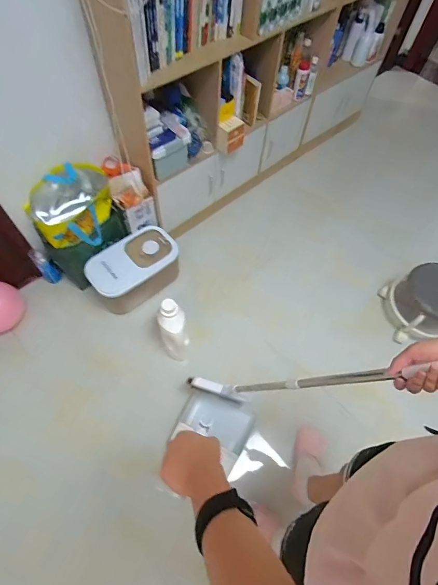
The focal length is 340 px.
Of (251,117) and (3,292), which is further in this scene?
(251,117)

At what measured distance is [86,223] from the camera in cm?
126.0

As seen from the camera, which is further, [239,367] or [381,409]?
[239,367]

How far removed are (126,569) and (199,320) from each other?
1.02 metres

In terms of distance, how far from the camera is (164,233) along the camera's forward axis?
1415 millimetres

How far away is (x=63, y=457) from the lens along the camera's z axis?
1.48 meters

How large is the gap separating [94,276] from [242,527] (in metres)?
1.12

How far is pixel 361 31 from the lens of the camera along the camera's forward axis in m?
1.67

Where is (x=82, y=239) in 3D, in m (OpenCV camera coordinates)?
(-0.493, -0.192, 1.212)

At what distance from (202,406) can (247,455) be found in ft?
3.10

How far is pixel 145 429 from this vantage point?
1.63m

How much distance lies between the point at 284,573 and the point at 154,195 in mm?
1277

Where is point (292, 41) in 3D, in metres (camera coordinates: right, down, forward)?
(0.318, -1.079, 1.446)

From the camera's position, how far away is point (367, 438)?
1.18 metres

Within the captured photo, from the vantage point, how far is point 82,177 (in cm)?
125.4

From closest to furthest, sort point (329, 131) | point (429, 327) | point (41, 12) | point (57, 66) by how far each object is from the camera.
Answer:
point (41, 12) < point (57, 66) < point (429, 327) < point (329, 131)

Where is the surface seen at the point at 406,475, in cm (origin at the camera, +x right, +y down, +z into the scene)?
(20.3, 19.7, 36.3)

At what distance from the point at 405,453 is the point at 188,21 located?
1243 millimetres

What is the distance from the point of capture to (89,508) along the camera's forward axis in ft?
4.61

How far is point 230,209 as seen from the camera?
1770mm

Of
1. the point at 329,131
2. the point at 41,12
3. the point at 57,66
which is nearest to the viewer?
the point at 41,12

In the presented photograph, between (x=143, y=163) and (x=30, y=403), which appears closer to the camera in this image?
(x=143, y=163)

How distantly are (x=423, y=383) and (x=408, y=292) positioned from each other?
1068 mm
